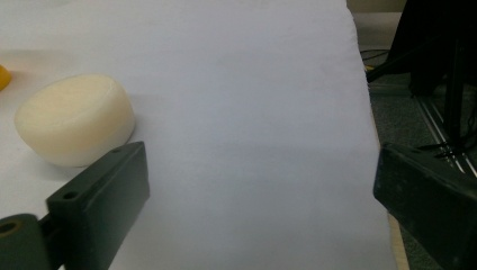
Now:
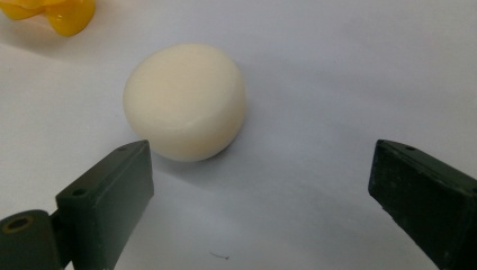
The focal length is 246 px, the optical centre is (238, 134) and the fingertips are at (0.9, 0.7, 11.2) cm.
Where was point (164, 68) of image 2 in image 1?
[56, 90]
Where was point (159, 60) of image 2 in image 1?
[53, 86]
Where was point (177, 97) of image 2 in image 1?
[64, 105]
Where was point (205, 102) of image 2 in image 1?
[88, 104]
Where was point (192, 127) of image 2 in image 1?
[76, 121]
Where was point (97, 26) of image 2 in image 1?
[10, 90]
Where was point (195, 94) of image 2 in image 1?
[80, 100]
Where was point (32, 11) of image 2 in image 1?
out of view
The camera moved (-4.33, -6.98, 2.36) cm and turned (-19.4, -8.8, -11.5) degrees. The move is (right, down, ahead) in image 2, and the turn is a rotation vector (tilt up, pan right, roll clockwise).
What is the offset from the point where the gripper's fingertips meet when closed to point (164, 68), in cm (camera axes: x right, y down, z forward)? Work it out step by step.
In image 1: (56, 90)
Lens distortion: small
Without the rotation = (56, 90) rotated by (19.4, 8.8, 11.5) degrees = (108, -31)
Disparity in y = -31 - 68 = -99 px
Pixels from centre = -31 - 134 = -165 px
Depth = (focal length × move down - pixels from centre × move ahead) / disparity = (246 × (-6.98) - (-165) × 2.36) / (-99) = (-1717.08 - (-389.4)) / (-99) = -1327.68 / (-99) = 13.4 cm
Right of the camera = (x - centre x) × depth / focal length = (164 - 238) × 13.4 / 246 = -4.0 cm
Down from the camera = (y - centre y) × depth / focal length = (68 - 134) × 13.4 / 246 = -3.6 cm
From the fingertips = (right, down, depth) - fingertips = (-4.0, -3.6, 13.4) - (0.9, 0.7, 11.2) = (-4.9, -4.3, 2.2) cm
Between the fingers? no
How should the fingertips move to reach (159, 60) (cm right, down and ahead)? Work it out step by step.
In image 1: (53, 86)
Lens distortion: small
Without the rotation = (53, 86) rotated by (19.4, 8.8, 11.5) degrees = (105, -36)
Disparity in y = -36 - 60 = -96 px
Pixels from centre = -36 - 134 = -170 px
Depth = (focal length × move down - pixels from centre × move ahead) / disparity = (246 × (-6.98) - (-170) × 2.36) / (-96) = (-1717.08 - (-401.2)) / (-96) = -1315.88 / (-96) = 13.7 cm
Right of the camera = (x - centre x) × depth / focal length = (159 - 238) × 13.7 / 246 = -4.4 cm
Down from the camera = (y - centre y) × depth / focal length = (60 - 134) × 13.7 / 246 = -4.1 cm
From the fingertips = (right, down, depth) - fingertips = (-4.4, -4.1, 13.7) - (0.9, 0.7, 11.2) = (-5.3, -4.8, 2.5) cm
Between the fingers? no
